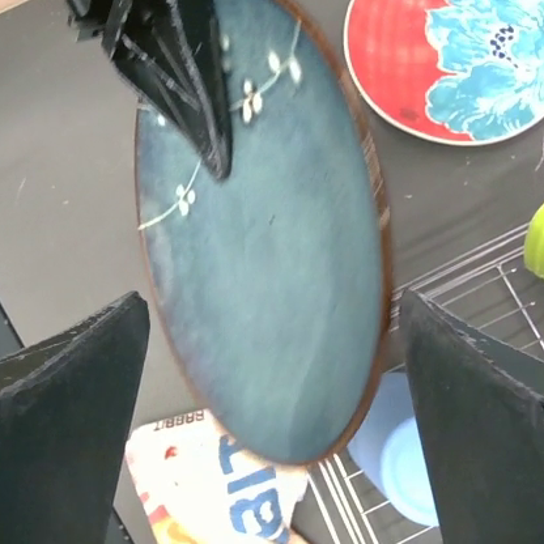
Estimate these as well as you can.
Would moving the gripper 60 centimeters in its pointing direction leave it still before the patterned plate at x=462, y=41? Reply YES or NO. NO
How far ahead, along the approach direction, is the dish rack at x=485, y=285 from the gripper fingers? Reply in plain English. Close to 17.8 centimeters.
Moving forward 9 centimeters along where it's aimed, does the hand stay short of the dark teal speckled plate at x=267, y=256? Reply YES or NO. NO
Do we move right or left to line up with the dish rack? Reply in plain English. I'd say right.
Which way, and how far, should the hand shift sideways to be centered on the dark teal speckled plate at x=267, y=256? Reply in plain English. About 0.5 centimeters to the left.
The patterned plate at x=462, y=41 right of the gripper? Reply YES or NO. YES
